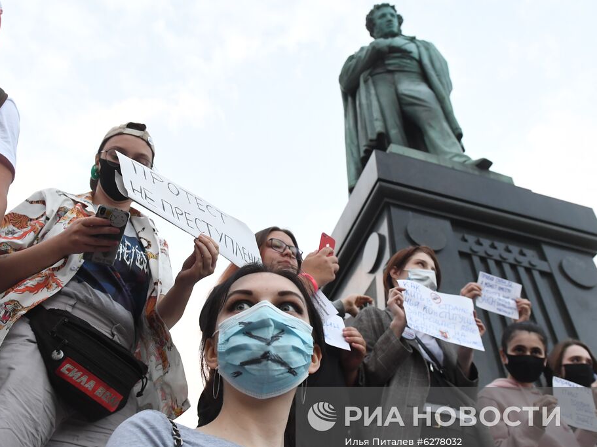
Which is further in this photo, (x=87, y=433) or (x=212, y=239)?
(x=212, y=239)

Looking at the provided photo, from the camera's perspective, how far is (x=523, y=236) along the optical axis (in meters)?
5.76

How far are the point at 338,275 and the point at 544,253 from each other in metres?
1.88

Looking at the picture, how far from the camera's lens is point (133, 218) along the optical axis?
2.58 meters

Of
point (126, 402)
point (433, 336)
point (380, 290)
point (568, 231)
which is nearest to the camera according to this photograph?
point (126, 402)

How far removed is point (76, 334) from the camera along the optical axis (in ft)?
6.39

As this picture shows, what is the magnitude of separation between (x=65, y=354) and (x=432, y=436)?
1.57 metres

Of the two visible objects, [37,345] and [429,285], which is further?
[429,285]

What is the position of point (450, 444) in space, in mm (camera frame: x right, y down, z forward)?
(642, 934, 2717)

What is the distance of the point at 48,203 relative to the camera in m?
2.40

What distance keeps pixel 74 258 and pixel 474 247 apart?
3.85 metres

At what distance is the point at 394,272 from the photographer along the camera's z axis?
3778 millimetres

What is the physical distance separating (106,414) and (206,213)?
968 mm

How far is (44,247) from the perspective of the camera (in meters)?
2.04

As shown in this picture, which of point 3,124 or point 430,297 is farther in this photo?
point 430,297

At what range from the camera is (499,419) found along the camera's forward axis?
3.01 metres

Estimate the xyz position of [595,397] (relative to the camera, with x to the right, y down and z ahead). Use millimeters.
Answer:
(1560, 916, 3389)

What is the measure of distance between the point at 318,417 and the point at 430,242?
271cm

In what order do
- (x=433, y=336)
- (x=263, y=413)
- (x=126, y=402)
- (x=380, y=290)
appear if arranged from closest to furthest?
1. (x=263, y=413)
2. (x=126, y=402)
3. (x=433, y=336)
4. (x=380, y=290)

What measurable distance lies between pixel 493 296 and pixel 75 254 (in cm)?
266

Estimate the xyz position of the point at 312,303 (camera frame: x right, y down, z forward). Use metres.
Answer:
(0.05, 0.27, 2.18)

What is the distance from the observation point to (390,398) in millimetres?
2808

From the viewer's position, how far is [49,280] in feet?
6.89
